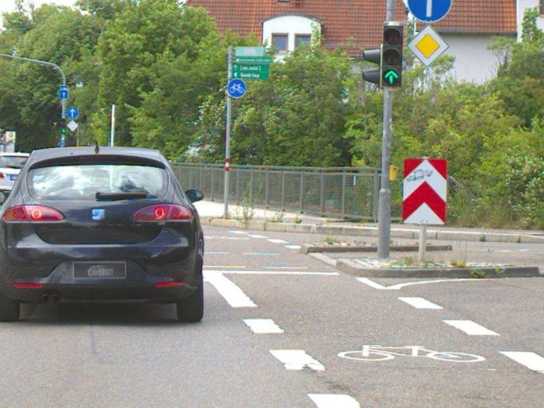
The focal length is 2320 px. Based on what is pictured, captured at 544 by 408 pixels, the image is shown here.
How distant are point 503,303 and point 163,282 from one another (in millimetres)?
5266

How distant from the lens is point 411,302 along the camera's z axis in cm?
2186

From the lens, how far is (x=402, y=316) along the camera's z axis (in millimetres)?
20167

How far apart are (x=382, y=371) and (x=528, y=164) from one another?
28540 mm

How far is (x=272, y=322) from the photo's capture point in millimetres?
19193

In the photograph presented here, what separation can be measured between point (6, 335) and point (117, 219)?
124 centimetres

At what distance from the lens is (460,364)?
51.5 ft

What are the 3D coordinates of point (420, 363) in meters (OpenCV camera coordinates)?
(1.01, 1.07, 15.79)

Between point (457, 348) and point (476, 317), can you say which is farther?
point (476, 317)

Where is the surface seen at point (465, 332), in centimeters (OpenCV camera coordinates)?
(153, 101, 1841)

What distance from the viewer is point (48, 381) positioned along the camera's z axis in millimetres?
14306

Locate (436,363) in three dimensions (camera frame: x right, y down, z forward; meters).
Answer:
(1.11, 1.07, 15.76)

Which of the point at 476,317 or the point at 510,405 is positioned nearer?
the point at 510,405

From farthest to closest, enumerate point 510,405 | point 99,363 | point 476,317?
point 476,317, point 99,363, point 510,405

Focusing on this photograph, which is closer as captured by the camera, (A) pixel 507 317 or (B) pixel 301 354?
(B) pixel 301 354

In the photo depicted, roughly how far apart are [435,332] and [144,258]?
94.0 inches

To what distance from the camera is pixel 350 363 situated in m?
15.5

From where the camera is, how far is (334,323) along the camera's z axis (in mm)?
19228

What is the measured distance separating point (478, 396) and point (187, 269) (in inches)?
179

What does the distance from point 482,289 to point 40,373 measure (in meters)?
10.5

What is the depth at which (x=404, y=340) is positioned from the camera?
57.9 ft

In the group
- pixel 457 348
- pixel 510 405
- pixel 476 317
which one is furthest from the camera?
pixel 476 317

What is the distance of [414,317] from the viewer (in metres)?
20.0
